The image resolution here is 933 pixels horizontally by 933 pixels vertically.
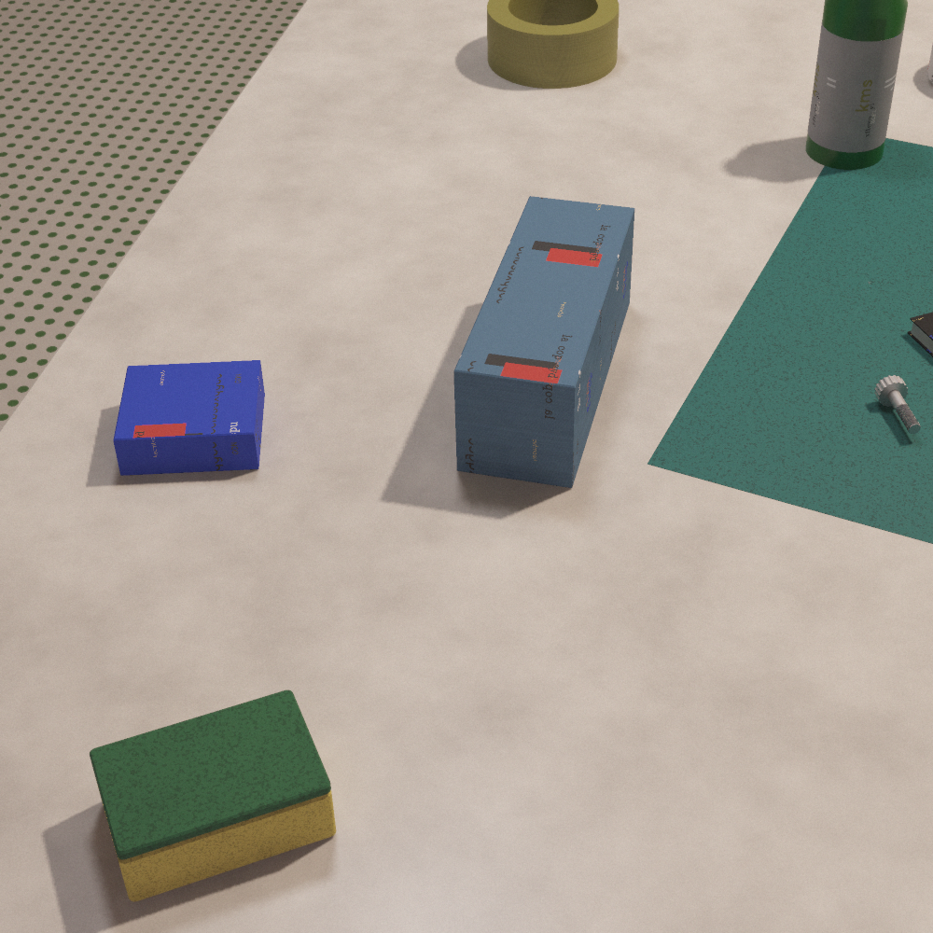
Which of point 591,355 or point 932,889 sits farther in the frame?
point 591,355

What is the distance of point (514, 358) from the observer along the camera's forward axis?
3.017 feet

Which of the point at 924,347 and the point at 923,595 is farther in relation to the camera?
the point at 924,347

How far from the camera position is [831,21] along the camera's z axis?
1.163m

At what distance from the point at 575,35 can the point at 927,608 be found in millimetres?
638

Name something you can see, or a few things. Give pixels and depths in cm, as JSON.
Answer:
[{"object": "box", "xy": [544, 342], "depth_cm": 93.1}]

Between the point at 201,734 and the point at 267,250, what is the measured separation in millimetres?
487

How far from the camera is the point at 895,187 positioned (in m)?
1.202

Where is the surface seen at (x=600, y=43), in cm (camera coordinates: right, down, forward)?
(11.1, -35.2, 132.5)

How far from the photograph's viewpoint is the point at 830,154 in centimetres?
122.0

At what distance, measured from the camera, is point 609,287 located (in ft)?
3.215

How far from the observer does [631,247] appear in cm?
105.5

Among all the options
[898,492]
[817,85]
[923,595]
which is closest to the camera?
[923,595]

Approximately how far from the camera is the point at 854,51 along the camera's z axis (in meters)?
1.163

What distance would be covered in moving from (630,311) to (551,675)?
1.107ft

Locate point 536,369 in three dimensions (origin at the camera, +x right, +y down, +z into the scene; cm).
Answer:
(4.0, -5.6, 91.2)

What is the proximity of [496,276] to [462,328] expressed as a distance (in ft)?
0.315

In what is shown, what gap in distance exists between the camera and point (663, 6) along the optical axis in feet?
4.772
